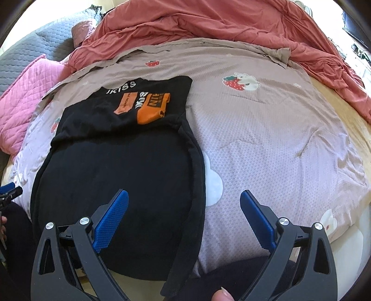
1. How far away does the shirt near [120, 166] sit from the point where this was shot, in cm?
Approximately 21.4 centimetres.
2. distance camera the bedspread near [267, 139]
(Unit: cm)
Approximately 21.9 centimetres.
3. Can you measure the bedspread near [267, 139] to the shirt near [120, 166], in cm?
Approximately 25.2 centimetres.
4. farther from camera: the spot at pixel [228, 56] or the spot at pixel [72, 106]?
The spot at pixel [228, 56].
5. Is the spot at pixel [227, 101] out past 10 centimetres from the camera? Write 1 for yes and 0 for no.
1
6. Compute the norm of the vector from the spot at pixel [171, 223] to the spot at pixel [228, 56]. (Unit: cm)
Approximately 54.0 centimetres.
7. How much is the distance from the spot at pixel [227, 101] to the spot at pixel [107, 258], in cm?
Approximately 36.3 centimetres.
